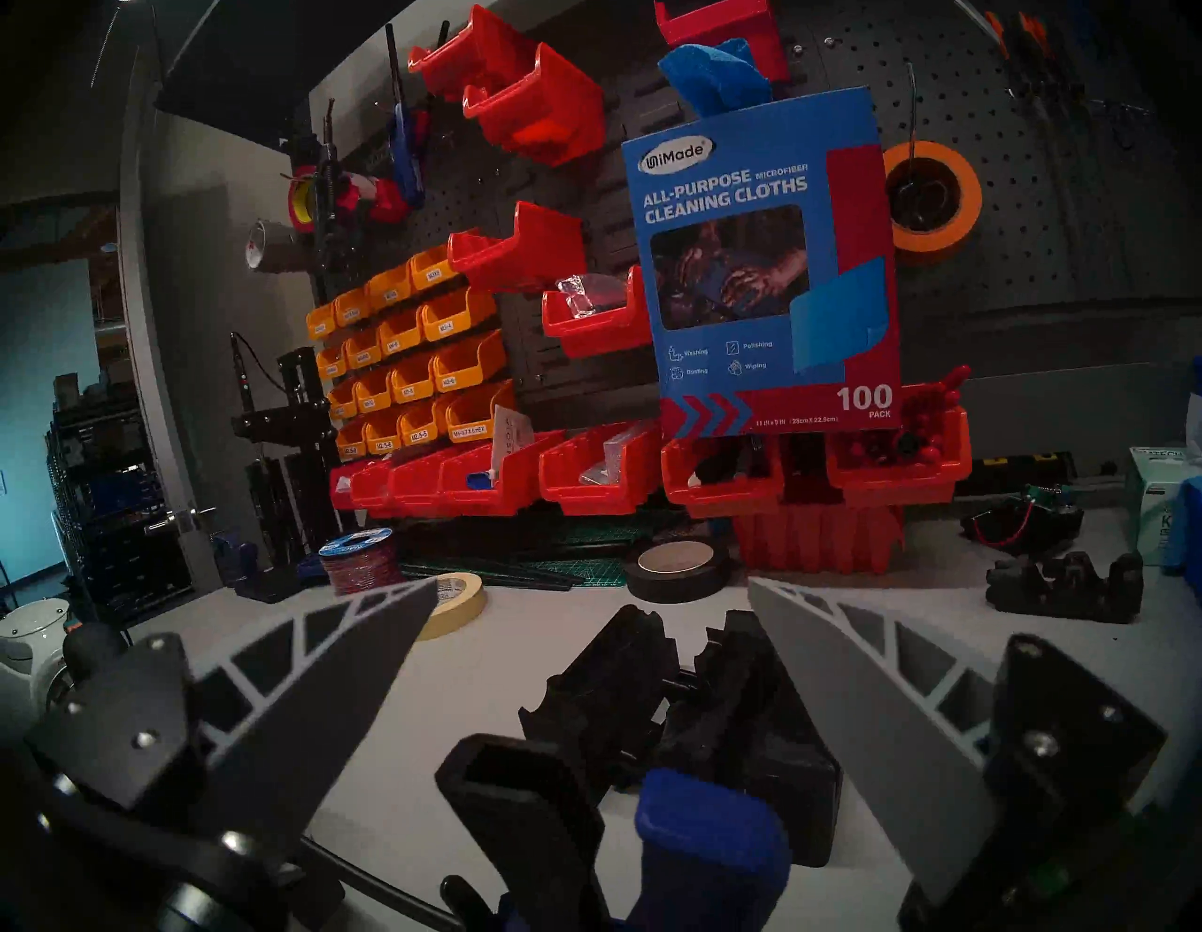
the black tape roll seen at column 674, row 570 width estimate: 4.2 in
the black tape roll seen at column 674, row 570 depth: 17.6 in
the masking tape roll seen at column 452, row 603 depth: 18.3 in
